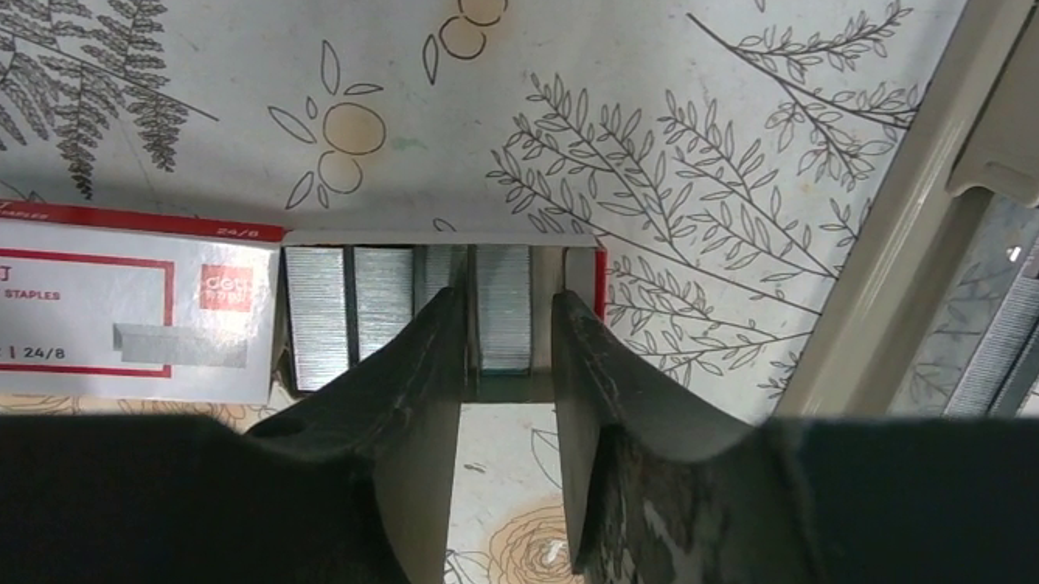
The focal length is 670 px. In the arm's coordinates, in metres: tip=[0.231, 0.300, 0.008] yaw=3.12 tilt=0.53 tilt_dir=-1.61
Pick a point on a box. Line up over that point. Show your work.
Box: at (62, 300)
Where the gripper would land: (507, 306)
Error right in the picture: about -0.088 m
Error up in the picture: about 0.010 m
Picture right, in the arm's axes = (cos(yaw), sin(yaw)) = (cos(3.12), sin(3.12)) = (-1.000, 0.022)
Picture up, in the arm's axes = (-sin(yaw), cos(yaw)) = (-0.022, -1.000)
Move = error right * picture right + error up * picture up = -0.088 * (-1.000, 0.022) + 0.010 * (-0.022, -1.000) = (0.088, -0.012) m
Goal = tip + move = (0.231, 0.300) + (0.088, -0.012) = (0.319, 0.288) m
Length of the move = sqrt(0.088^2 + (-0.012)^2) = 0.089 m
Lined up before moving (within 0.02 m)? 0.089 >= 0.02, so no
